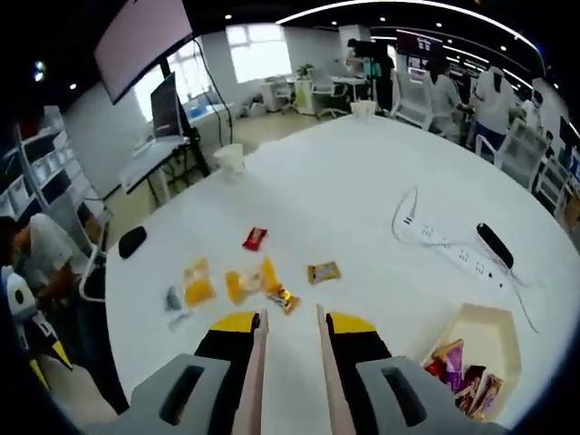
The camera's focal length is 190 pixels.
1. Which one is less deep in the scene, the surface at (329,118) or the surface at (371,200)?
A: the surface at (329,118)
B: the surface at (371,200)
B: the surface at (371,200)
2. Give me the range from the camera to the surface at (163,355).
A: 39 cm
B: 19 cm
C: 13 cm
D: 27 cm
B: 19 cm
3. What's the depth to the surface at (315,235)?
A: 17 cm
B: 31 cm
B: 31 cm
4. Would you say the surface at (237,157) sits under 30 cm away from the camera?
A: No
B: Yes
A: No
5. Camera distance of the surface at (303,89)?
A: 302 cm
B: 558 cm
A: 302 cm
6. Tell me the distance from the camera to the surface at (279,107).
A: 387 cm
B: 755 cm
A: 387 cm
